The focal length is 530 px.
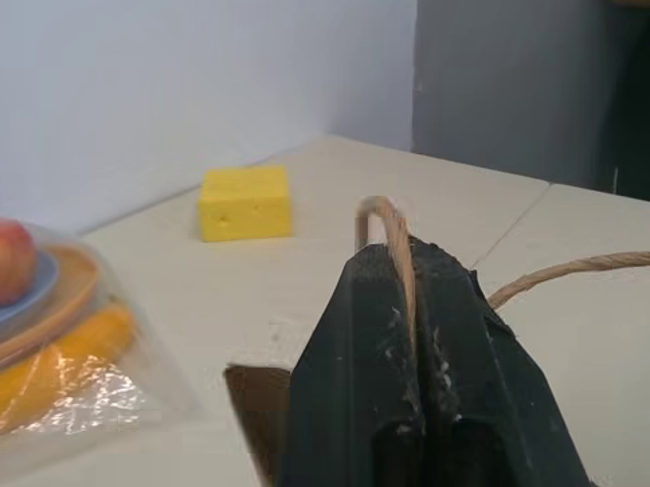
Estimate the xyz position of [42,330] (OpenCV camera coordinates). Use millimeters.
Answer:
(-181, 56, 354)

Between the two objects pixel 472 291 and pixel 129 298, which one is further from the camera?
pixel 129 298

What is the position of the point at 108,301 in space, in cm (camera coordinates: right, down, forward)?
(-16.5, 4.3, 41.8)

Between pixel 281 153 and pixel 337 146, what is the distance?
87 mm

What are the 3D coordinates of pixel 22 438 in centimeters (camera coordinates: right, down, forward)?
(-18.1, 11.7, 33.4)

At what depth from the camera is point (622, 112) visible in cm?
91.2

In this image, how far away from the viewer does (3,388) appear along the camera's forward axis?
1.127ft

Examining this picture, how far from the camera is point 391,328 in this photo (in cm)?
6.7

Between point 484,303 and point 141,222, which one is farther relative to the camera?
point 141,222

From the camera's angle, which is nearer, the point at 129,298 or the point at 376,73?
the point at 129,298

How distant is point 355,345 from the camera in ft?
0.212

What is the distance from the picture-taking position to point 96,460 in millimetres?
320

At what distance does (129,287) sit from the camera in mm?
488

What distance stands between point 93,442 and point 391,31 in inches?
35.16

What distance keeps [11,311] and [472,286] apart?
355 mm

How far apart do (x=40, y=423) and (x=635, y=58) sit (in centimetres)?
98.0

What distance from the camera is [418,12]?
1051 mm

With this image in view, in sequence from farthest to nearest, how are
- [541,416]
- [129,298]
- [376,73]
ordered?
[376,73] → [129,298] → [541,416]

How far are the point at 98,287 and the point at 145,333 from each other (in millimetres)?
50

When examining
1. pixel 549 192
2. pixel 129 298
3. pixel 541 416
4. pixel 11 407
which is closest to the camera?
pixel 541 416

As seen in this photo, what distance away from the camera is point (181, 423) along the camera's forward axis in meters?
0.343

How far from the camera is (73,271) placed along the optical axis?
0.429 m
